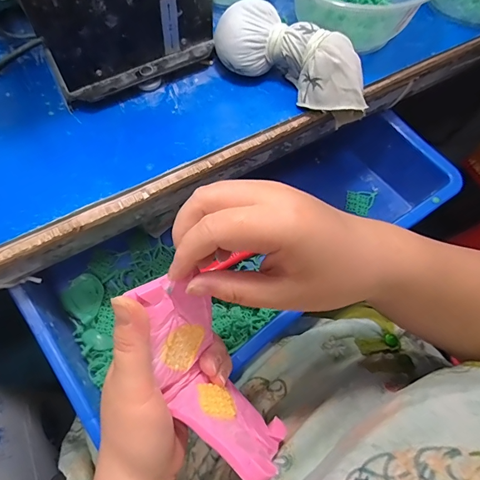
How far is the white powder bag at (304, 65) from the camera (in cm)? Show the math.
Opposite edges: (217, 26), (368, 107)
Actual size ≈ 15.1 cm
Apparent size = √((368 − 217)² + (107 − 26)²) = 171 px
Focal length ≈ 360 px
Depth = focal length × actual size / apparent size = 360 × 15.1 / 171 = 31.8 cm
